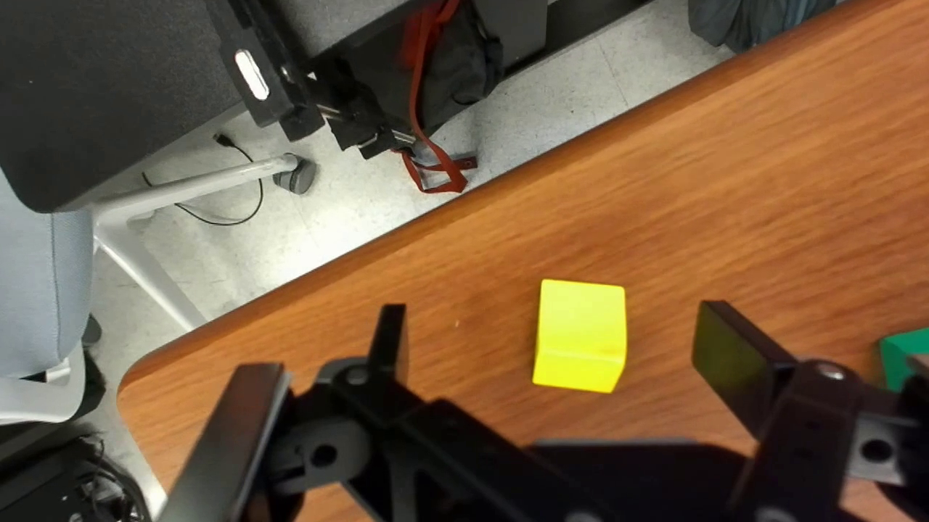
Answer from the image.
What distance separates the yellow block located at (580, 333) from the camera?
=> About 18.1 cm.
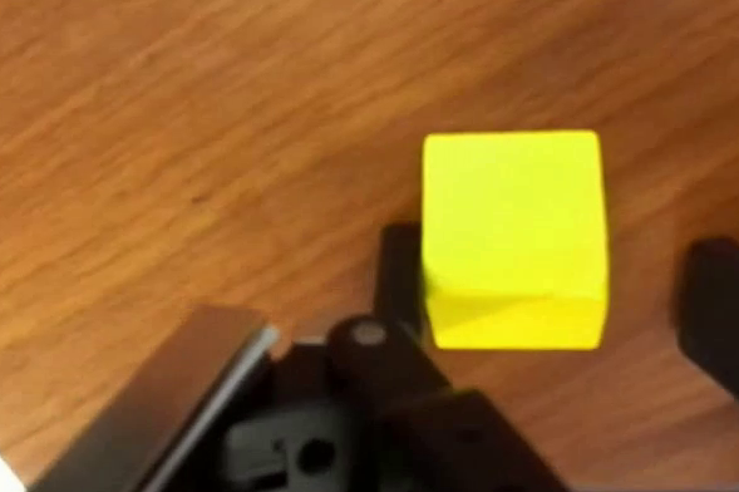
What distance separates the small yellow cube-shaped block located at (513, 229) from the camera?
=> About 14.7 cm.
